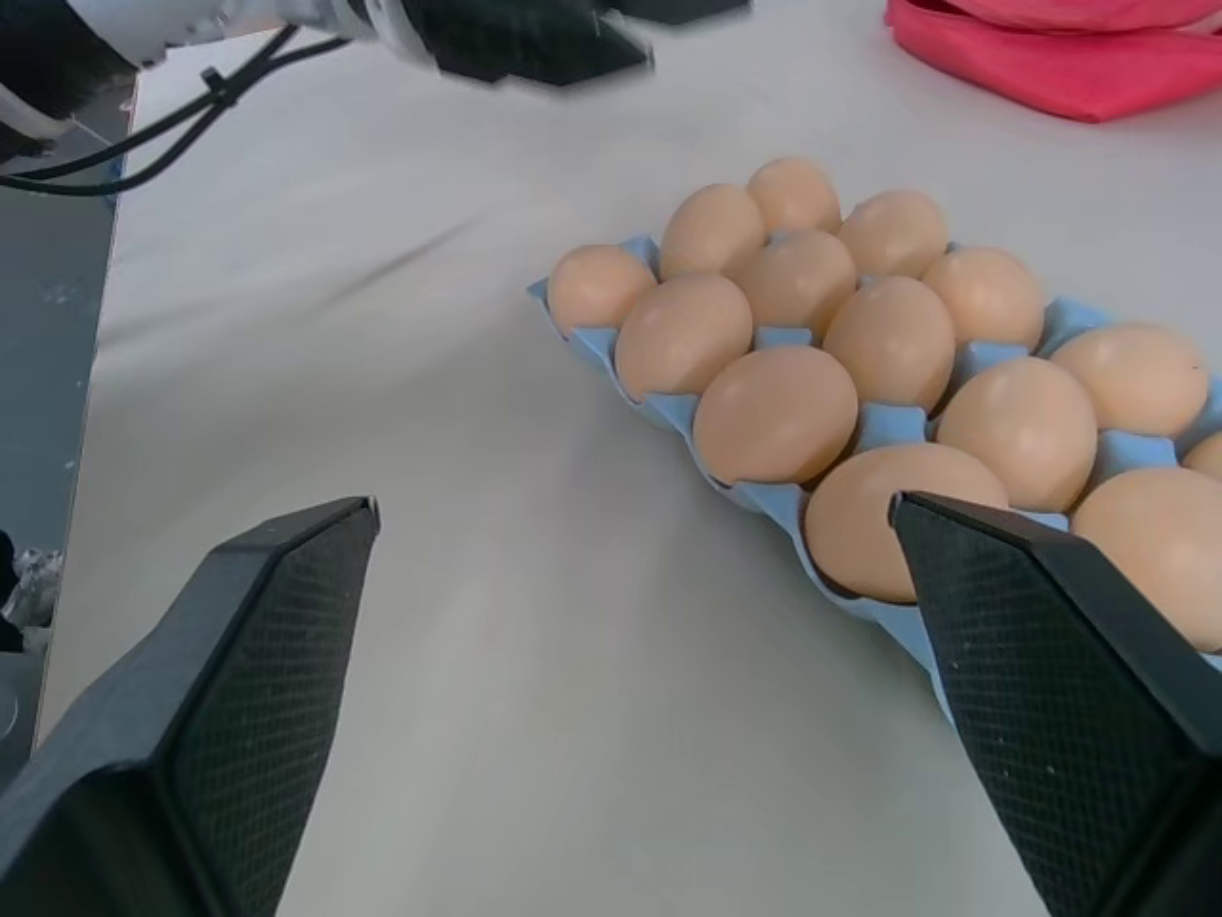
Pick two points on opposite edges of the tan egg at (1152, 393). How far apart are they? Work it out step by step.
Real size ≈ 3.5 cm
Opposite edges: (1105, 326), (1179, 431)
Size in the image = sqrt((1179 - 1105)^2 + (431 - 326)^2) = 128 px
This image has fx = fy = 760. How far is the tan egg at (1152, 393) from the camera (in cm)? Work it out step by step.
Depth = focal length * real size / size in the image = 760 * 3.5 / 128 = 20.8 cm
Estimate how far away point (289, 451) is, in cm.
26.9
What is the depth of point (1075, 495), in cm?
19.4
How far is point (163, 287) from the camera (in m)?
0.35
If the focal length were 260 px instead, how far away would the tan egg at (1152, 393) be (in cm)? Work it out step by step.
Depth = focal length * real size / size in the image = 260 * 3.5 / 128 = 7.1 cm
